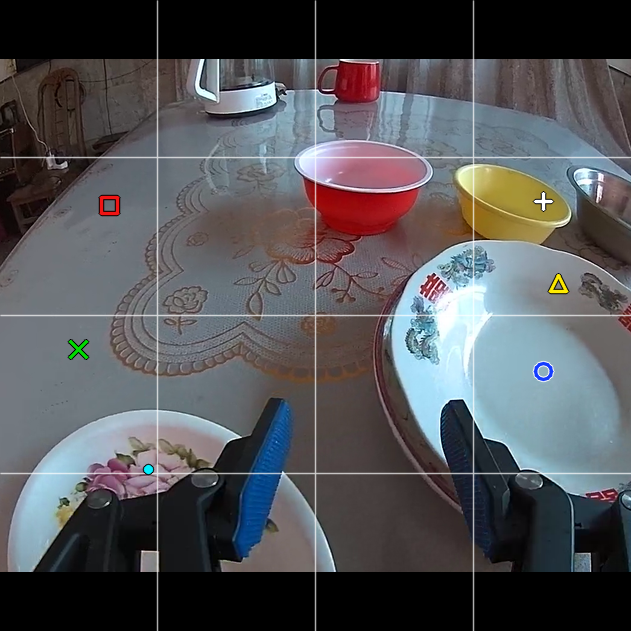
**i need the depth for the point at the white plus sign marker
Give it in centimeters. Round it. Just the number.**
30

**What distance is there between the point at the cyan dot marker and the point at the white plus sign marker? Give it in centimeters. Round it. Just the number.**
39

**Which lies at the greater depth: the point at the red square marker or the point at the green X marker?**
point at the red square marker

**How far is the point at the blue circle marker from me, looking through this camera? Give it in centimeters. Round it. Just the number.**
19

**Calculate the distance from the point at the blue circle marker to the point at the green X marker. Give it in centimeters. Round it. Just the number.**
30

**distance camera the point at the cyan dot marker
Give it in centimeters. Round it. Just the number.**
15

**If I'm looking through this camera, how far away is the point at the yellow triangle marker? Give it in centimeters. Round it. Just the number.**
21

